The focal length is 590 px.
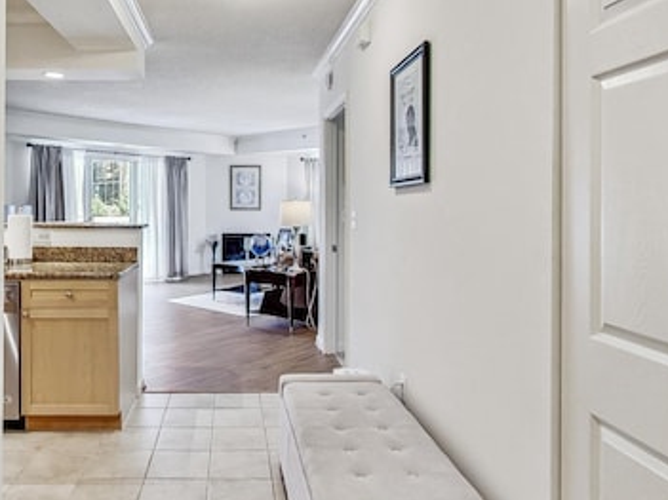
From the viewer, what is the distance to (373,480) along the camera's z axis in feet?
5.91

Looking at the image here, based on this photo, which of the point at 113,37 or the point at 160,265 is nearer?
the point at 113,37

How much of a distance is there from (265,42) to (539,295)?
11.2 feet

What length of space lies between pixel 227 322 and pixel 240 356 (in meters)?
1.57

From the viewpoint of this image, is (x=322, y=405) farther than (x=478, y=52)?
Yes

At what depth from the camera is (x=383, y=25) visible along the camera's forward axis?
10.5ft

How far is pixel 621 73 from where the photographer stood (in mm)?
1354

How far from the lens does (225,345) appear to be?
5.55 m

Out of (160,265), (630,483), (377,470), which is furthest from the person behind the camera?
(160,265)

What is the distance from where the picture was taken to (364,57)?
364 centimetres

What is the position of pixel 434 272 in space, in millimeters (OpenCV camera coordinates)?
(384, 92, 2440)

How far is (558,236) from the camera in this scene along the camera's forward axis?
1.57 meters

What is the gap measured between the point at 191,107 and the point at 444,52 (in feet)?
17.3

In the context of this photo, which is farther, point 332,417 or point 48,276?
point 48,276

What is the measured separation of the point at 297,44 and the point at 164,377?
109 inches

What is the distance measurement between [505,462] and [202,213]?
9.42 metres

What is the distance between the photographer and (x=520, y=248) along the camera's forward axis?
1744 millimetres

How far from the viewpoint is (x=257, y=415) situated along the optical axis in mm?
3669

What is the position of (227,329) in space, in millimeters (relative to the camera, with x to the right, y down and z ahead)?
(-1171, 866, 6244)

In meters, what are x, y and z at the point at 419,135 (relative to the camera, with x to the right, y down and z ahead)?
(0.34, -0.47, 2.54)

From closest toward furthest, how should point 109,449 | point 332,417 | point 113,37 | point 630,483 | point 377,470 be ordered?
point 630,483 → point 377,470 → point 332,417 → point 109,449 → point 113,37

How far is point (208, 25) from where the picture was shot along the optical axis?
3976 mm

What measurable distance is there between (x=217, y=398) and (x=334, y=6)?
2678 mm
